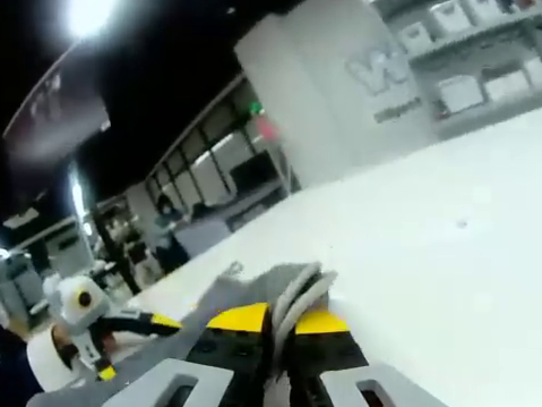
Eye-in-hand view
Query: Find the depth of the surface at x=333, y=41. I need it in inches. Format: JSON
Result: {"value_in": 83.8}
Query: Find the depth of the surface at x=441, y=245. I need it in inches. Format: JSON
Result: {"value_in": 8.6}
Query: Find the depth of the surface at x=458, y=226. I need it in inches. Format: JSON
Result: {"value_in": 8.9}
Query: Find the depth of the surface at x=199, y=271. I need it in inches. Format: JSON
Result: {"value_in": 22.5}
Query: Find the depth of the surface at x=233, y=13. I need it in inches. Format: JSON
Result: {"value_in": 76.7}
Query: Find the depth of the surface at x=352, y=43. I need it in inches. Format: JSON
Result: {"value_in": 80.1}
